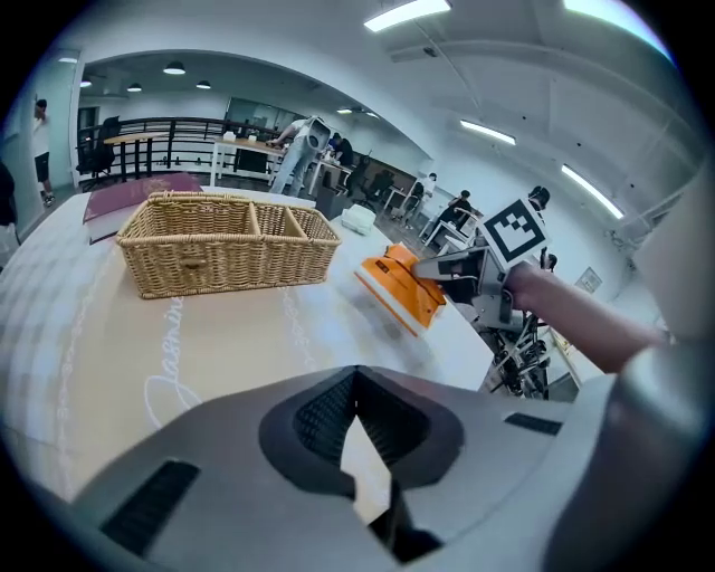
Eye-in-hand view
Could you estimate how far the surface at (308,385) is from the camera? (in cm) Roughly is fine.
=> I'd say 7 centimeters.
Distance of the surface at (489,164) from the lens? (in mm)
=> Roughly 2959 millimeters from the viewpoint.
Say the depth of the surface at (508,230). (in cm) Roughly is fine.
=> Roughly 14 centimeters.
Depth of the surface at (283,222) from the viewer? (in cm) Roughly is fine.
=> 30 centimeters or so.
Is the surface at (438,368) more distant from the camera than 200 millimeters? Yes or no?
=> Yes
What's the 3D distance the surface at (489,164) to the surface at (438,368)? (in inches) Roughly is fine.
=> 203 inches
